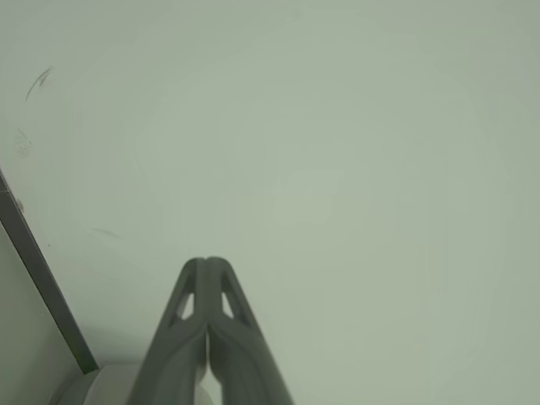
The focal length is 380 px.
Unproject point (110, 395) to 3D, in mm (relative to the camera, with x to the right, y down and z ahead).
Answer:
(-320, 393, 697)

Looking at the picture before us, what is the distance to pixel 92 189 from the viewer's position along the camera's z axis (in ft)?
2.007

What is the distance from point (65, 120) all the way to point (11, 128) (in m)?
0.100

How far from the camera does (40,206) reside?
2.053ft

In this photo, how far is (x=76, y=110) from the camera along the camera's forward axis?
1.847ft

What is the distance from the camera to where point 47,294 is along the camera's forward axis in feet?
2.315

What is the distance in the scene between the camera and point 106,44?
20.76 inches

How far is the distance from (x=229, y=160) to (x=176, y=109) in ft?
0.354

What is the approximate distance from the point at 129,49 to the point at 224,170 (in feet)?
0.719

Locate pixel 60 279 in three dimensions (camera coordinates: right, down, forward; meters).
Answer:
(-0.410, 0.150, 0.686)

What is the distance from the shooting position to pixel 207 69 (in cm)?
54.0

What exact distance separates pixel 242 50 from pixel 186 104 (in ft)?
0.350

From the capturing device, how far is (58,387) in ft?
2.349

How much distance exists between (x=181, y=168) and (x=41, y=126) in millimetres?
235

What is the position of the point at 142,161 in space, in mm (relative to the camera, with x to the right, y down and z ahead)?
(-201, -67, 592)

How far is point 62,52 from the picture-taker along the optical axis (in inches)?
20.83

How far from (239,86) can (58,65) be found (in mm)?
269

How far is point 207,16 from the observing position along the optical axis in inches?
20.27
